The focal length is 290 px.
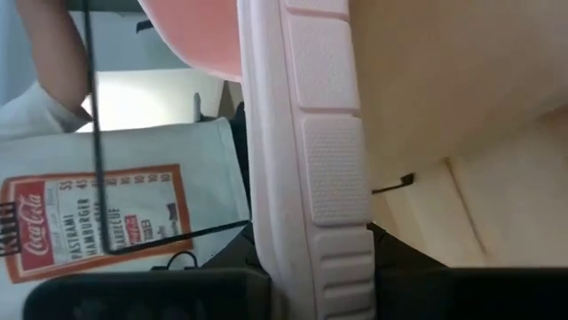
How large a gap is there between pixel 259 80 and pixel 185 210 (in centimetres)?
74.9

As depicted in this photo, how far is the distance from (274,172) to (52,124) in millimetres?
772

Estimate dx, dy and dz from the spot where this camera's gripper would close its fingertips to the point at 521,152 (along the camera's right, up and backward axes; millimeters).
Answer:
(98, 21, -20)

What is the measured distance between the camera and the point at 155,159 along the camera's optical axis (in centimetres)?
72.2

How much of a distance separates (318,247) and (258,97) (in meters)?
0.036

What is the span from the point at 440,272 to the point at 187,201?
773mm

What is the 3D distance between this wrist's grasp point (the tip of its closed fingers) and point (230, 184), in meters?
0.719

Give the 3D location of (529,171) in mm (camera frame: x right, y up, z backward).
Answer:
(110, -6, -128)

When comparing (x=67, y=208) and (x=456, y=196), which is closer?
(x=456, y=196)

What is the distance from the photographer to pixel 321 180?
64mm

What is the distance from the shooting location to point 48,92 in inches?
23.48

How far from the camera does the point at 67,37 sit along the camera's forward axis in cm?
54.2

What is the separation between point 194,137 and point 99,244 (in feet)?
1.098

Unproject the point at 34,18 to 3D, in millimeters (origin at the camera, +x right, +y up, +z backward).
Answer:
(-440, 246, -507)

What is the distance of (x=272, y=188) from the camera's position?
0.063 meters

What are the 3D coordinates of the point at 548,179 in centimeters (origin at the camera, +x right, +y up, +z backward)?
(11.3, -0.9, -12.2)

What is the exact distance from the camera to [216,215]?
0.796m

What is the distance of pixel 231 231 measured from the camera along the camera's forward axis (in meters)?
0.820

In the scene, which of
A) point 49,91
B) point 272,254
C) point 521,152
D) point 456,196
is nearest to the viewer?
point 272,254

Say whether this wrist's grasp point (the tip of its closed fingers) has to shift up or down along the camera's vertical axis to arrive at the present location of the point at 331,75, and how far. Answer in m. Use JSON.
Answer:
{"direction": "up", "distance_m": 0.038}

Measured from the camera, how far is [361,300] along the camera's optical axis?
2.44 inches

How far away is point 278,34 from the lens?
0.222ft

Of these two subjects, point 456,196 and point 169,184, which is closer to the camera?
point 456,196

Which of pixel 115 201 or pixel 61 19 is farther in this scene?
pixel 115 201

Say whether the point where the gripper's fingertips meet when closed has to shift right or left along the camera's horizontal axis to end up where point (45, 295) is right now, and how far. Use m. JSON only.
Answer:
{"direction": "left", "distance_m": 0.040}

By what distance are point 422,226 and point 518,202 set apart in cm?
6.4

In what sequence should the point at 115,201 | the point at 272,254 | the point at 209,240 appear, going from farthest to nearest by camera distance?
1. the point at 209,240
2. the point at 115,201
3. the point at 272,254
